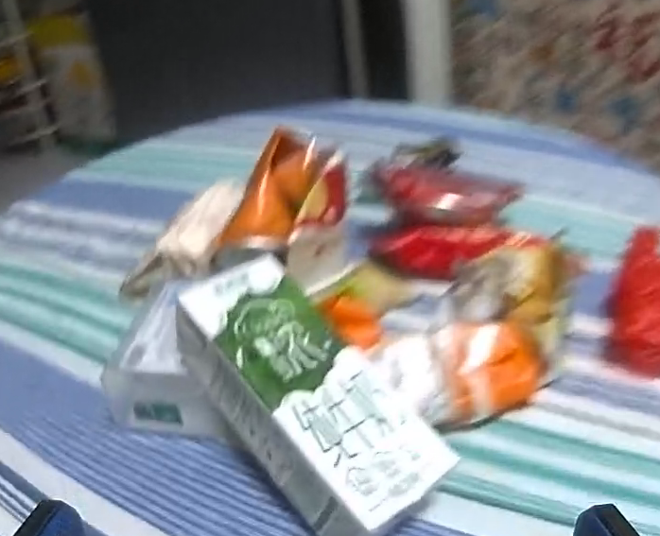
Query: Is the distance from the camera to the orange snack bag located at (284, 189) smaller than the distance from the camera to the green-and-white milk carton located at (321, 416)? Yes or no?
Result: no
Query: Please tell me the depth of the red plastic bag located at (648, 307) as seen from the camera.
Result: 0.265 metres
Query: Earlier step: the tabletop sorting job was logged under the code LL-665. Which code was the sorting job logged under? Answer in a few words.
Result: Code LL-665
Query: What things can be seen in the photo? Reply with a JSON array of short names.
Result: ["green and white cartons", "orange packets", "red packets", "striped tablecloth", "table", "gripper tips"]
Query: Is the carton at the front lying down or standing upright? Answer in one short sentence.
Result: The front carton is lying down, leaning on another box.
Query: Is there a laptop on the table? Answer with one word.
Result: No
